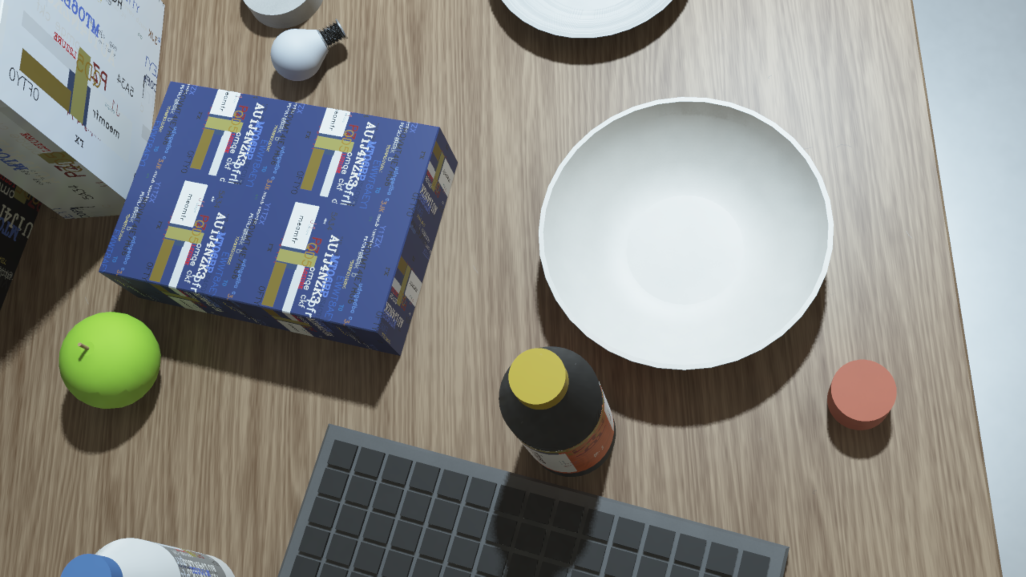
- Is it the case that pixel (587, 75) is closer to the camera than the bottle at (558, 410)? Return a boolean.
- false
- Please tell me the depth of pixel (163, 468) as seen from the camera. No need to be exact.
- 78 cm
- How far away does the cap at (861, 394) sit from the point where this was shot? No need to be exact.
- 69 cm
- How far is the bowl at (685, 233) from where the picture was taken? No need to be exact.
- 76 cm
- At what distance from the camera does the box at (284, 215) appear? No need to be exact.
- 76 cm
- Can you tell how far pixel (753, 314) is from the camera? No need to be exact.
- 73 cm
